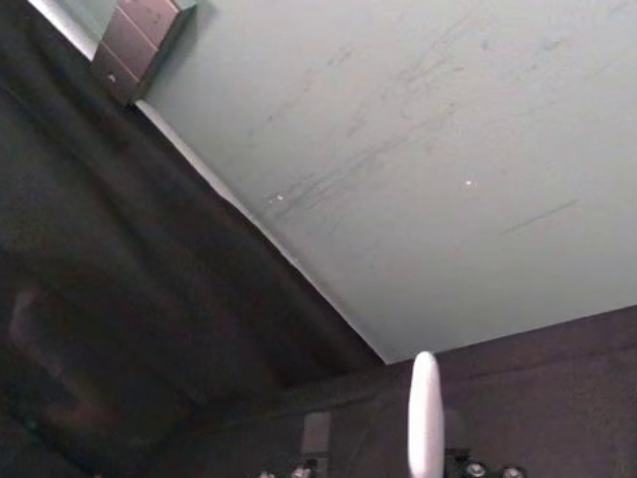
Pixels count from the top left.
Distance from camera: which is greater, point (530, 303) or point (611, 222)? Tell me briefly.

Point (530, 303) is farther.

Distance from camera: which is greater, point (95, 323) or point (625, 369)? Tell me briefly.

Point (95, 323) is farther.

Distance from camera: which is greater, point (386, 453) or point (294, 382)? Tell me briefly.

Point (294, 382) is farther.

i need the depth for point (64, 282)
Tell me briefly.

I'd say 0.872 meters.

